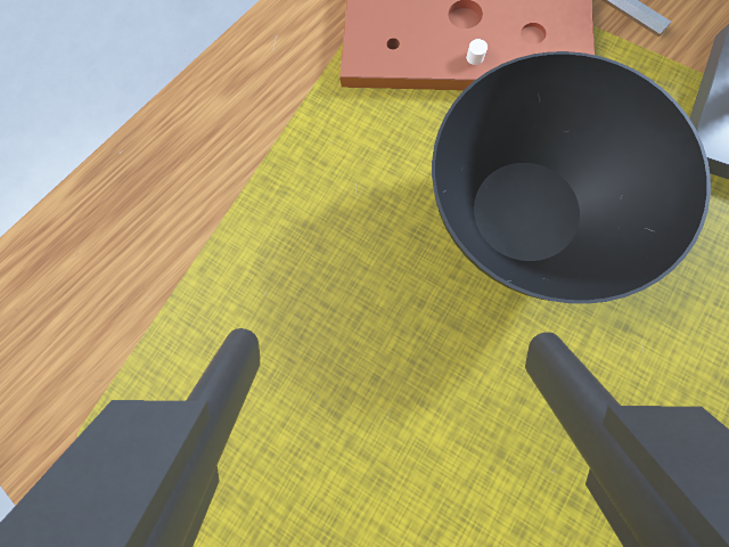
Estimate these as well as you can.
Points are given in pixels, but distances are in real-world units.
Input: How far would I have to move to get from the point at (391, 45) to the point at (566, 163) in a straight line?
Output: 139 mm
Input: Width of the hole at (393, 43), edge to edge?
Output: 9 mm
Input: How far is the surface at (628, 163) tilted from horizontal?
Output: 60 deg
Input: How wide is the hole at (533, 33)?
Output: 16 mm
